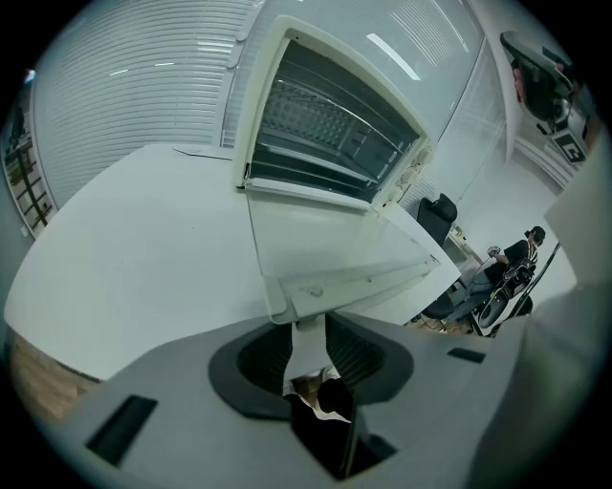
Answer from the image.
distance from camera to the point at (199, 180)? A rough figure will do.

10 inches

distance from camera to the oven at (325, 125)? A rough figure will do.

15 inches

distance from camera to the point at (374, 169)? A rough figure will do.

14 inches

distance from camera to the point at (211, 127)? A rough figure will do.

14 inches

